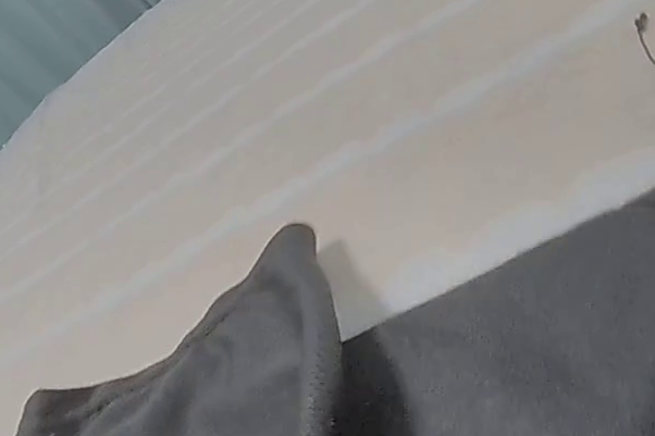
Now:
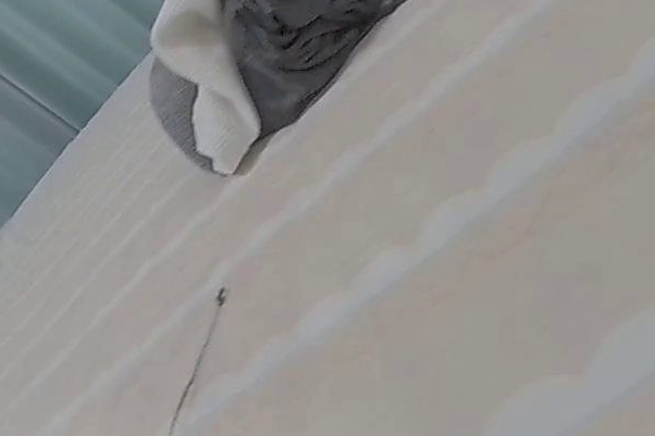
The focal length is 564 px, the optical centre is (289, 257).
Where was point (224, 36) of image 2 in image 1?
out of view
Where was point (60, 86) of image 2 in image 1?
out of view
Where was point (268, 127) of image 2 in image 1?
out of view
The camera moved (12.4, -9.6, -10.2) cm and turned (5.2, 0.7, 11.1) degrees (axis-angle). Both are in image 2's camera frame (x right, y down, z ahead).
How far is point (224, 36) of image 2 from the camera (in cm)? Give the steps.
Same point in image 1: out of view, so can't triangulate
Estimated depth ≈ 32.4 cm
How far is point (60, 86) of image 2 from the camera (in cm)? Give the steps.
Same point in image 1: out of view, so can't triangulate
Estimated depth ≈ 168.2 cm
